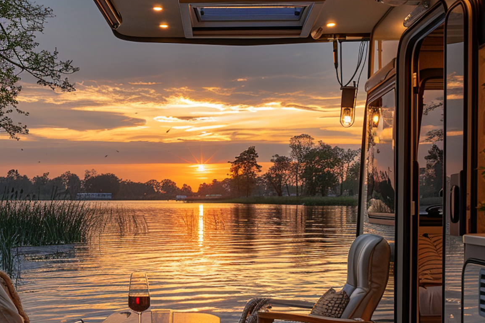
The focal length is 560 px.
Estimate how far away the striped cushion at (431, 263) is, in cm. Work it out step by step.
Edges: (425, 233), (425, 287)
Actual size ~ 27.5 cm
Apparent size = 287 - 233 = 54 px
Depth = focal length * actual size / apparent size = 560 * 27.5 / 54 = 285.2 cm
